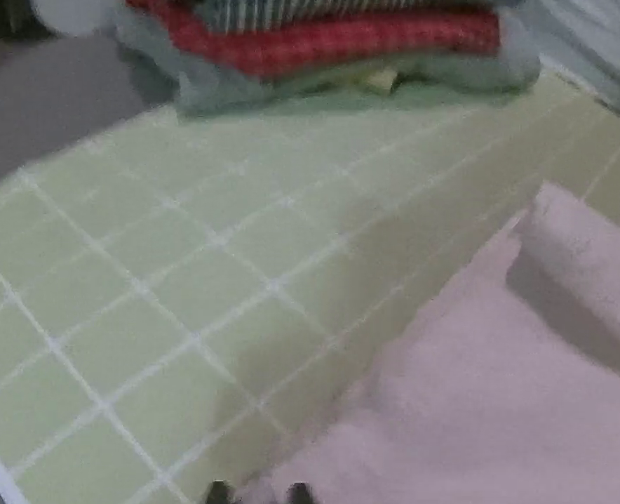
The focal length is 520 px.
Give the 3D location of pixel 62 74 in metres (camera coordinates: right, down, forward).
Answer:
(-0.197, -0.157, 0.382)

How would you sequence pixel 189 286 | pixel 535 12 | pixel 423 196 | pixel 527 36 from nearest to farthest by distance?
pixel 189 286
pixel 423 196
pixel 527 36
pixel 535 12

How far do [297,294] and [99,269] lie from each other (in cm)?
9.6

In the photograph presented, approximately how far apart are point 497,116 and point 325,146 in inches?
6.89

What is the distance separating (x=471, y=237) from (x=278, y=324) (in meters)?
0.132

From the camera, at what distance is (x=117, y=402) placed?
191mm

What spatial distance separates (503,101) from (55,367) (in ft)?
1.358

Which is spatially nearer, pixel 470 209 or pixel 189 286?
pixel 189 286

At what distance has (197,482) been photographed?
173mm

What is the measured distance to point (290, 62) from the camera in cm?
32.8

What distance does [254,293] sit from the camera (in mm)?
239

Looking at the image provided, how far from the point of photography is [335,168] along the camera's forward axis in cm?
31.6

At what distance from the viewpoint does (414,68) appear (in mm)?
380

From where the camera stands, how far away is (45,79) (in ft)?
1.235

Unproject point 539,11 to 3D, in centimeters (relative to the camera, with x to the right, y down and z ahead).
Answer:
(26.9, -29.7, 53.0)

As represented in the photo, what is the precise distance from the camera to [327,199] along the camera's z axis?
0.294 metres

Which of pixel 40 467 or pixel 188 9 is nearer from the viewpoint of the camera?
pixel 40 467

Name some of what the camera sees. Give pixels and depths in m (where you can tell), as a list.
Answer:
- pale pink-white garment (540,422)
- green gridded mat (133,282): 0.234 m
